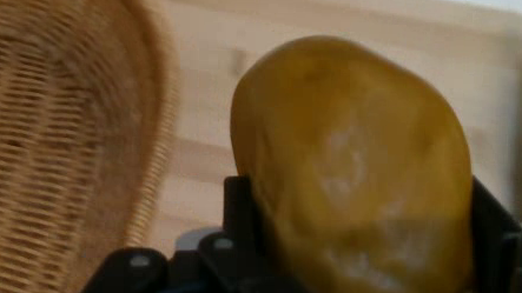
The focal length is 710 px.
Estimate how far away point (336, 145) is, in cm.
15.6
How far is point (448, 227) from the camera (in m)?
0.15
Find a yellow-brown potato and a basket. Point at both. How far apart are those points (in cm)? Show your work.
Yellow-brown potato: at (352, 152), depth ≈ 15.6 cm
Basket: at (10, 64), depth ≈ 44.3 cm
Offset in the image plane ≈ 16.1 cm
Depth offset = 44.3 − 15.6 = 28.7 cm
Distance = √(offset in the image plane² + depth offset²) = √(16.1² + 28.7²) = 32.9 cm
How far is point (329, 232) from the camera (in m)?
0.15
